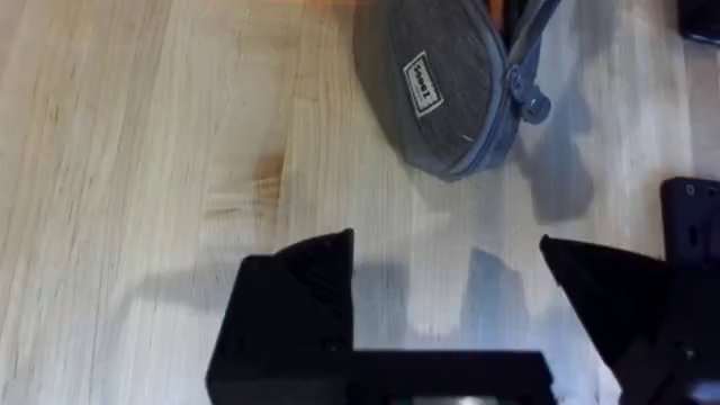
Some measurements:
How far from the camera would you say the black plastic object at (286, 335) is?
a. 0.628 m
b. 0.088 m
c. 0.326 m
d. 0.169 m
b.
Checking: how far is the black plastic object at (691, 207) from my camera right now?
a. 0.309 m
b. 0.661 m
a.
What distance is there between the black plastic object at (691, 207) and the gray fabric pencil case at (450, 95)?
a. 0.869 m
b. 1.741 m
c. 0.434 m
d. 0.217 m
d.
